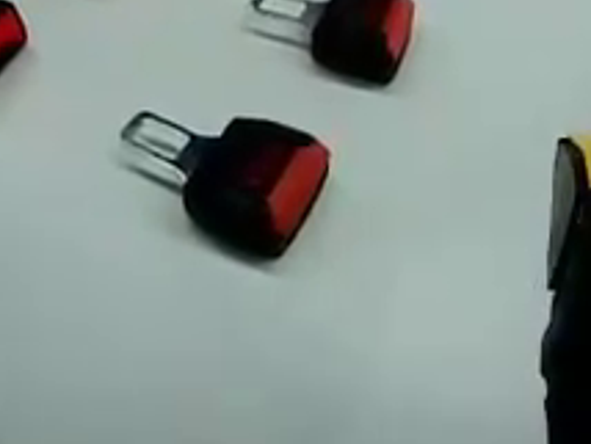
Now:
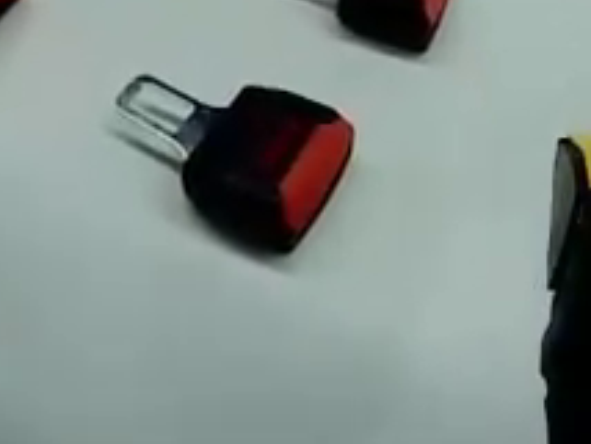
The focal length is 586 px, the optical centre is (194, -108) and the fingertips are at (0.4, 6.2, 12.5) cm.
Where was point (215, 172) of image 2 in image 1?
[212, 190]
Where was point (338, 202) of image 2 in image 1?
[318, 216]
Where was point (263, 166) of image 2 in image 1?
[253, 184]
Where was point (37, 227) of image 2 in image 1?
[54, 244]
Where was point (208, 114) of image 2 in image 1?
[202, 143]
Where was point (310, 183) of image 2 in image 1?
[293, 198]
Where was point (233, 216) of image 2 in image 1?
[228, 229]
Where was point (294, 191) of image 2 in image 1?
[280, 205]
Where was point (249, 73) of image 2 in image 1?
[236, 106]
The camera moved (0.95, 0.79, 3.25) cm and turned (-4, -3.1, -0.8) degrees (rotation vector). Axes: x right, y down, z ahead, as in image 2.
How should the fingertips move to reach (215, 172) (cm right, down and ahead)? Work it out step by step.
Match in image 1: (212, 190)
Lens distortion: too large to triangulate
Depth ≈ 18.0 cm
Right of the camera ≈ 0.7 cm
Down from the camera ≈ 9.4 cm
From the fingertips = (right, down, depth) - fingertips = (0.7, 9.4, 18.0) - (0.4, 6.2, 12.5) = (0.3, 3.2, 5.5) cm
Would the fingertips close on that exact spot? no
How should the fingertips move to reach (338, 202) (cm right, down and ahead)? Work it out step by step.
Match in image 1: (318, 216)
Lens distortion: too large to triangulate
Depth ≈ 19.0 cm
Right of the camera ≈ 5.3 cm
Down from the camera ≈ 11.5 cm
From the fingertips = (right, down, depth) - fingertips = (5.3, 11.5, 19.0) - (0.4, 6.2, 12.5) = (4.9, 5.3, 6.5) cm
Would the fingertips close on that exact spot? no
